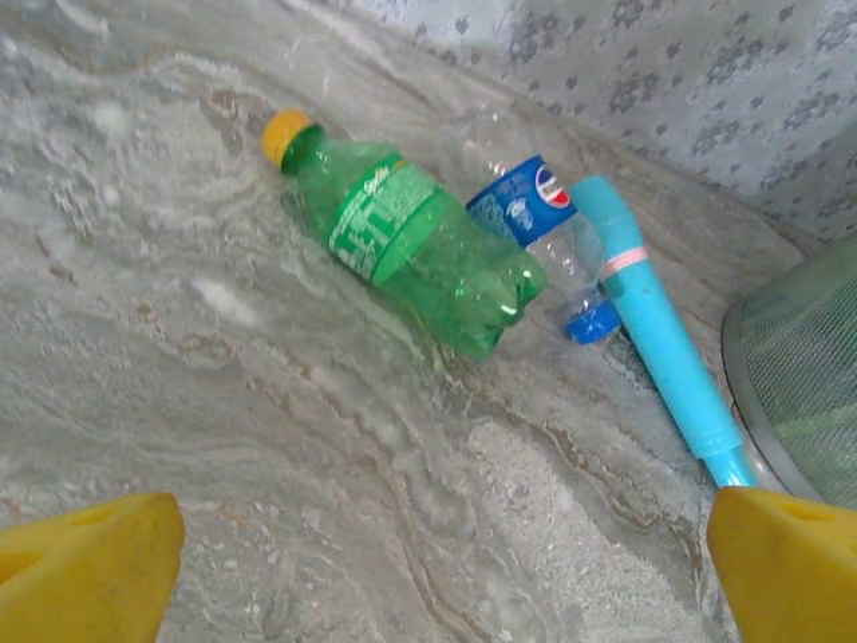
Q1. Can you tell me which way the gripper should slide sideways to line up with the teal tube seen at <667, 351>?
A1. right

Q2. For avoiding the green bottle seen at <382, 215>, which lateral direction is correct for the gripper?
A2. right

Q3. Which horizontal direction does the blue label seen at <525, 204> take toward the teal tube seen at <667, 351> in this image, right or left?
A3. right

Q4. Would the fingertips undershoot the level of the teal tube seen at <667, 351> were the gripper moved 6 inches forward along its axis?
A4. yep

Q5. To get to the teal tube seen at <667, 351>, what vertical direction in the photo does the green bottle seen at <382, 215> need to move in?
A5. down

